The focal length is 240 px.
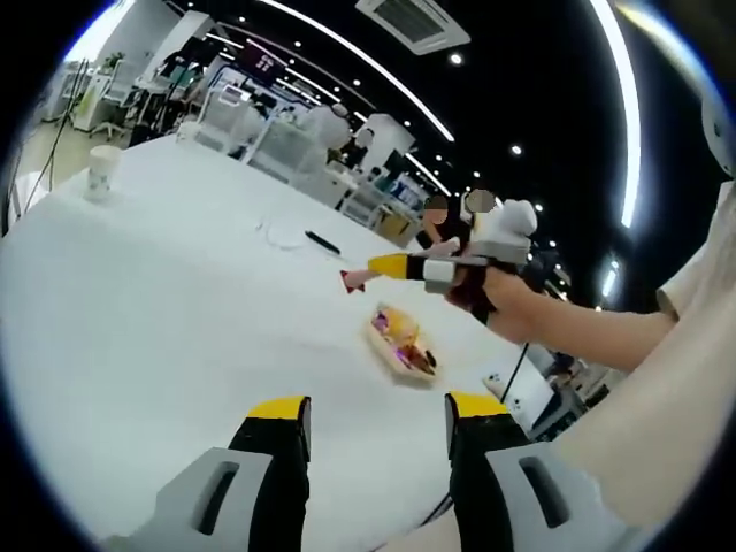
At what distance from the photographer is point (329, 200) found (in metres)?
2.878

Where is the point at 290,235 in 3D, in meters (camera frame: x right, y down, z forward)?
(-0.216, -0.123, 0.602)

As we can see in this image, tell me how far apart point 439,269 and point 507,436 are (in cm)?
19.7

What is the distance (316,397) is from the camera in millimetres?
276

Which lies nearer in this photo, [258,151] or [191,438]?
[191,438]

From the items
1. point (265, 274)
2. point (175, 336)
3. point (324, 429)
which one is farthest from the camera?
point (265, 274)

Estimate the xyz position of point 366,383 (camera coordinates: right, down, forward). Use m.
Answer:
(-0.011, 0.156, 0.355)

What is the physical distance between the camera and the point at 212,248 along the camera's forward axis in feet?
1.154

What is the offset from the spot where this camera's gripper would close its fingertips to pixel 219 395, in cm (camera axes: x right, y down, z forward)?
(-15.4, 6.3, 6.7)

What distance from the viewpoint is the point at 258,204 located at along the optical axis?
2.054 feet

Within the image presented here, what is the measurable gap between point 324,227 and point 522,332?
0.740 metres

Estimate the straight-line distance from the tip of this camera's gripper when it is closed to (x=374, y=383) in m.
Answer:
0.266

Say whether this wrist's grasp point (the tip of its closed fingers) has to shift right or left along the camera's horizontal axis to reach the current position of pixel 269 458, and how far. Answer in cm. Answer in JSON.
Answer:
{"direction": "left", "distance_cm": 3.0}

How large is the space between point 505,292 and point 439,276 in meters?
0.076

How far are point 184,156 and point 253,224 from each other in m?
0.419

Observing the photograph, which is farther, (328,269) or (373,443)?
(328,269)

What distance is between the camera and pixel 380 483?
21.4 centimetres

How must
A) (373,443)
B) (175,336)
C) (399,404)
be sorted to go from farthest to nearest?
(399,404)
(373,443)
(175,336)

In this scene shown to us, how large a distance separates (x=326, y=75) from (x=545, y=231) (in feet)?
20.456

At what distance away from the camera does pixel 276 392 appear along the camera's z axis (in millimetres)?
244

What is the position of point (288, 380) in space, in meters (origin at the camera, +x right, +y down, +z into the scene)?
(-0.104, 0.120, 0.269)

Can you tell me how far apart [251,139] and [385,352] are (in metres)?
1.955

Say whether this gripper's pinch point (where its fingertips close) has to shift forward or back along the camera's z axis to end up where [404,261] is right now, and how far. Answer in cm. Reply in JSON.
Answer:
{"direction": "forward", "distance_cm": 13.9}

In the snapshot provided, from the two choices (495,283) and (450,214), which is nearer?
(495,283)

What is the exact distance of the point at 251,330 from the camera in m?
0.291

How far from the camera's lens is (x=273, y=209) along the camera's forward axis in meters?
0.660

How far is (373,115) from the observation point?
15.944 feet
